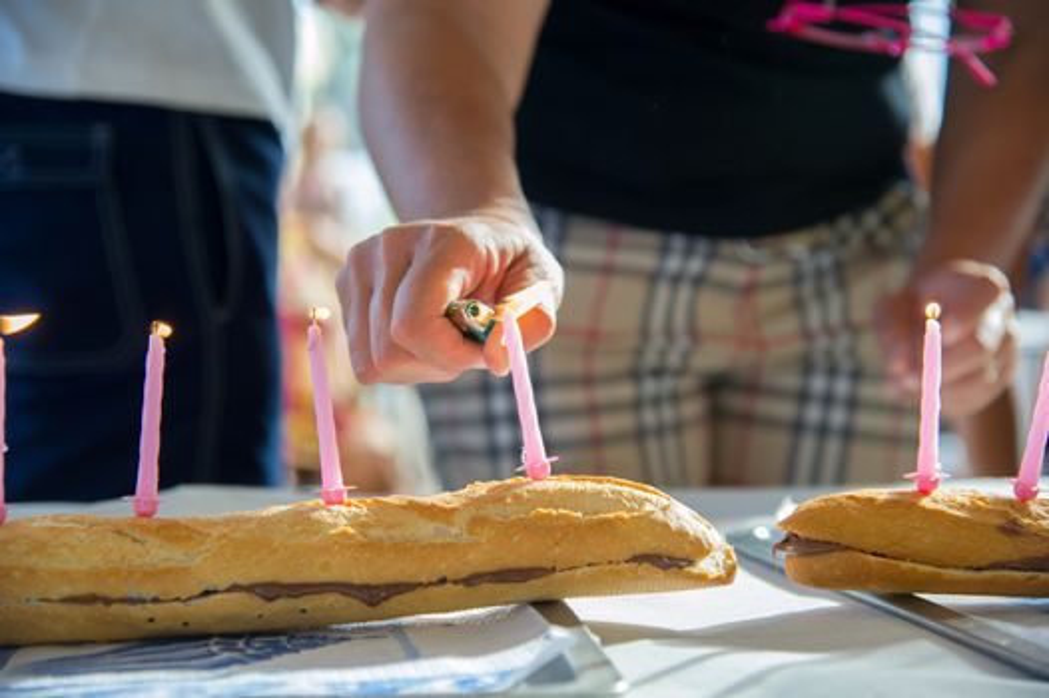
**Question:** Which has the larger depth value, the pink candle at (324, 411) or the plaid shorts at (702, 359)? Reply in plain English.
**Answer:** The plaid shorts is the farther one.

**Question:** Could you figure out which of the spot at pixel (1032, 78) and the spot at pixel (898, 543) is farther away? Reply in plain English.
**Answer:** The spot at pixel (1032, 78), I'd say.

**Question:** In this picture, how far from the camera is the spot at pixel (246, 549)? Roughly is fine. Reply in plain English.
**Answer:** About 82 centimeters from the camera.

**Question:** Please tell me the depth of the spot at pixel (814, 216) as seen from the camera. Roughly is fine. Reply in plain English.
**Answer:** The spot at pixel (814, 216) sits about 130 centimeters away.

**Question:** dist the plaid shorts at (702, 359) to the pink candle at (324, 411)? Roughly is fine. Reply in plain English.
**Answer:** That's roughly 51 centimeters.

**Question:** Between the spot at pixel (246, 549) and the spot at pixel (814, 216), what's the distance? Roughly is fine. Reply in plain English.
**Answer:** Straight line: 59 centimeters.

